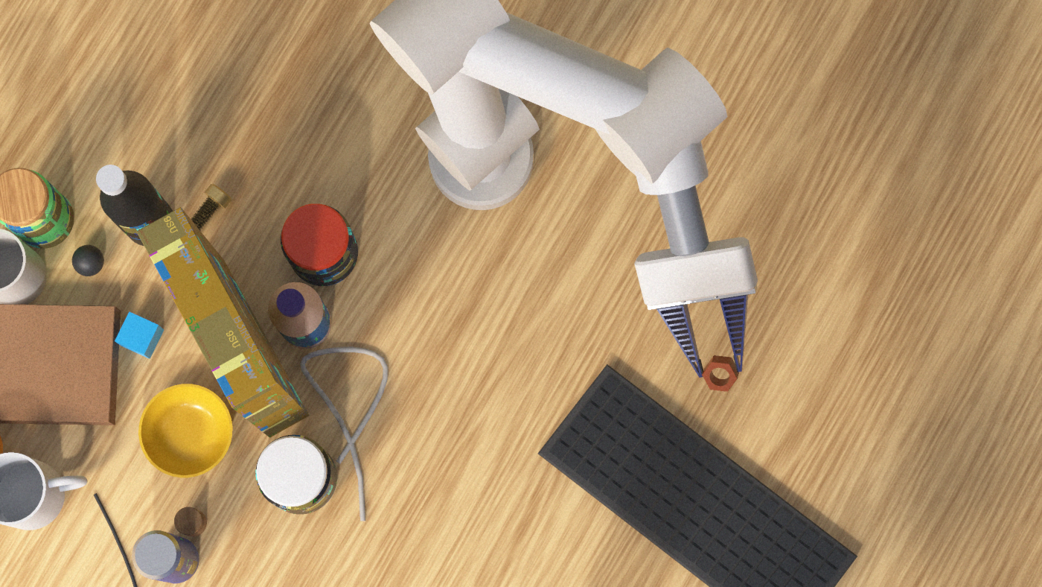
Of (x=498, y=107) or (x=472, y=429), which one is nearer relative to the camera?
(x=498, y=107)

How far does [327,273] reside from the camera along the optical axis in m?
2.46

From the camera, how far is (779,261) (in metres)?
2.54

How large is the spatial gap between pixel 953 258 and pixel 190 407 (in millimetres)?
901

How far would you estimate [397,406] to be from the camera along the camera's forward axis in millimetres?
2518

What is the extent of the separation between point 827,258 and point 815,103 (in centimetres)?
18.5

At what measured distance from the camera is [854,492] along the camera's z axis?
2.49m

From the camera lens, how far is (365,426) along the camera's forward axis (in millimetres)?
2514

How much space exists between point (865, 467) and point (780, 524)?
0.12 metres

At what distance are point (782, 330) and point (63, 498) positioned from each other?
2.789ft

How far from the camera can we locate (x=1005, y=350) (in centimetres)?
251.9

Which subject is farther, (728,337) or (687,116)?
(728,337)

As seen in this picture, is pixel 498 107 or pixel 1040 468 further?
pixel 1040 468

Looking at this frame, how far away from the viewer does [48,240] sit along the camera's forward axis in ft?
8.25

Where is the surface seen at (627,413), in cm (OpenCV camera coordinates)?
(12.1, 13.8, 249.6)

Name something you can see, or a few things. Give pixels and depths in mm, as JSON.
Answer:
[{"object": "jar", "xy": [34, 208], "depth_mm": 2423}]

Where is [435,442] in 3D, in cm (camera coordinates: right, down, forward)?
(-9.8, 17.2, 251.0)

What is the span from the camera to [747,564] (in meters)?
2.47
